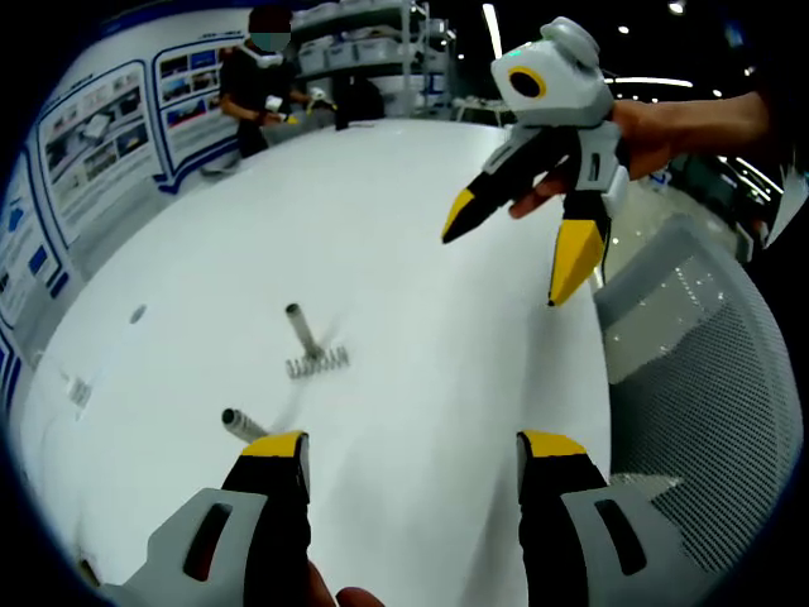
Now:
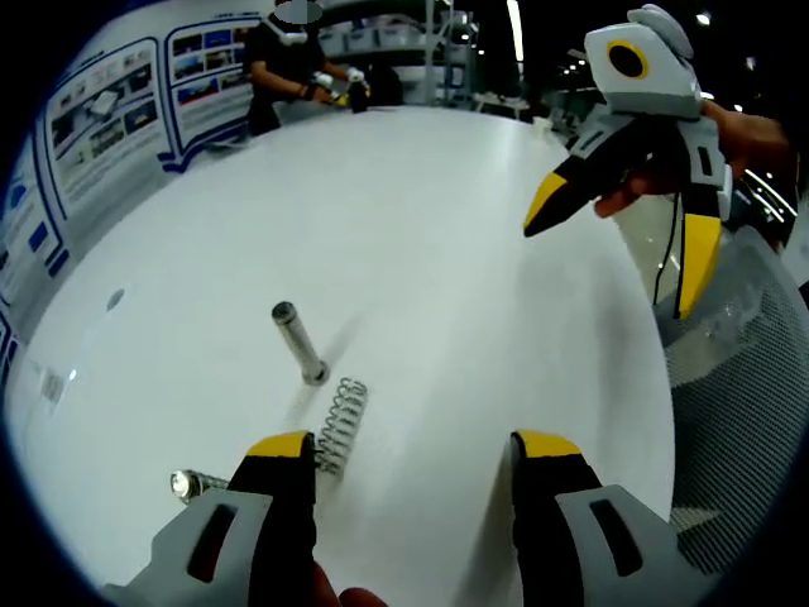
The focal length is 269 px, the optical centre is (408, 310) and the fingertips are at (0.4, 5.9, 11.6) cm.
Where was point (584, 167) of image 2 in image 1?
[492, 181]
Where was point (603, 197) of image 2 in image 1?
[515, 202]
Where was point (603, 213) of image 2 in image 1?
[516, 215]
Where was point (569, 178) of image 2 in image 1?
[477, 193]
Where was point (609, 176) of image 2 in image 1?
[519, 184]
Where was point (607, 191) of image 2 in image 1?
[518, 197]
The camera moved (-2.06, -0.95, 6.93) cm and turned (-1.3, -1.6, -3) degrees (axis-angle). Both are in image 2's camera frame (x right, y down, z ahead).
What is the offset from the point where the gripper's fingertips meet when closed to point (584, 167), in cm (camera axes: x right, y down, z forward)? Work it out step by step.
In image 1: (492, 181)
Lens distortion: too large to triangulate
Depth by eye ≈ 12.8 cm
Right of the camera ≈ 11.4 cm
Down from the camera ≈ -9.2 cm
From the fingertips = (right, down, depth) - fingertips = (11.4, -9.2, 12.8) - (0.4, 5.9, 11.6) = (11.0, -15.1, 1.2) cm
If I closed now, would that point be between the fingertips? no
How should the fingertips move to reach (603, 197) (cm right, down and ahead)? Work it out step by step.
In image 1: (515, 202)
Lens distortion: too large to triangulate
Depth by eye ≈ 14.6 cm
Right of the camera ≈ 14.3 cm
Down from the camera ≈ -8.2 cm
From the fingertips = (right, down, depth) - fingertips = (14.3, -8.2, 14.6) - (0.4, 5.9, 11.6) = (13.9, -14.1, 3.0) cm
If I closed now, would that point be between the fingertips? no
